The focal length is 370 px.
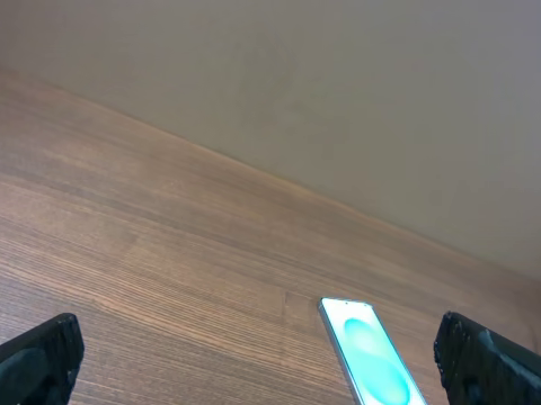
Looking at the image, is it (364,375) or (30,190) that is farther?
(30,190)

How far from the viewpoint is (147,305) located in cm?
30.4

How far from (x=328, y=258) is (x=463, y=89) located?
1.094 ft

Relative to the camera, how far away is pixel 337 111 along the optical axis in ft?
1.904

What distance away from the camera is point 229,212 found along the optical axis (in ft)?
1.570

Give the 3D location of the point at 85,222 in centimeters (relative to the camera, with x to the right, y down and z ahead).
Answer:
(-18.3, 1.9, 35.4)

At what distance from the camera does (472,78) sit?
547 mm

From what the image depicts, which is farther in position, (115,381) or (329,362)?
(329,362)

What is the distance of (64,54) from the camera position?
55.3 centimetres

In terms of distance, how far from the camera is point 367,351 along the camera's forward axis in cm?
35.9

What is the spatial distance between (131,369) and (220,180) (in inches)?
12.78

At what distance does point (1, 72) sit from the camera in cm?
54.4

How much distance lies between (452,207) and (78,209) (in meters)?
0.592

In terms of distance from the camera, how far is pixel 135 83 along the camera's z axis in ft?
1.873

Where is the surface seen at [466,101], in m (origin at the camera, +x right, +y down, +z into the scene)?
(0.299, -0.155, 0.564)

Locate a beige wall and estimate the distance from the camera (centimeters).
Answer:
(352, 101), 57.1 centimeters

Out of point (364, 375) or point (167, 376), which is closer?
point (167, 376)

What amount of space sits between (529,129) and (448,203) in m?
0.165
